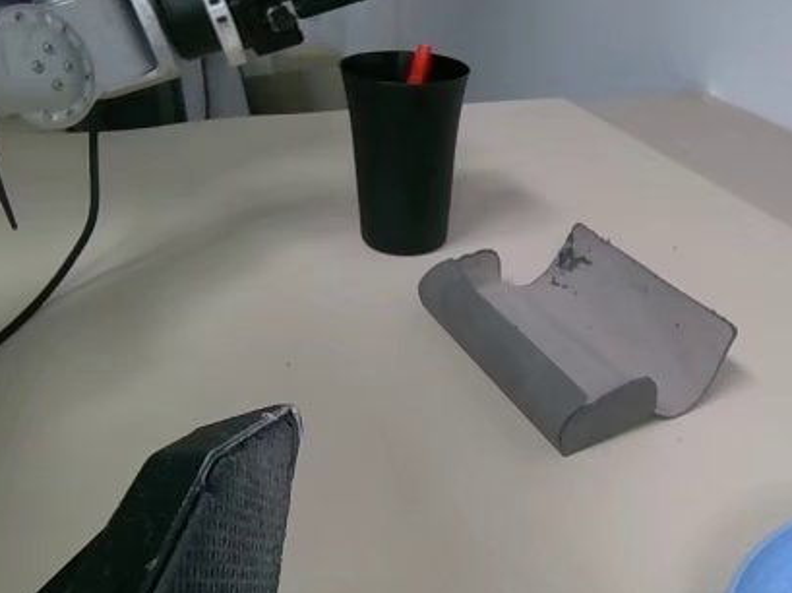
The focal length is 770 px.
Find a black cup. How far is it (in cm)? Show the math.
Pixel: (388, 181)
Edges: (387, 252), (407, 53)
Size in the image = sqrt((407 - 387)^2 + (252 - 53)^2) = 200 px
Physical size: about 13.6 cm
Depth = focal length * physical size / size in the image = 770 * 13.6 / 200 = 52.4 cm
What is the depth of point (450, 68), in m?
0.51
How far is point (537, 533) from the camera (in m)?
0.32
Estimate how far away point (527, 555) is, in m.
0.31
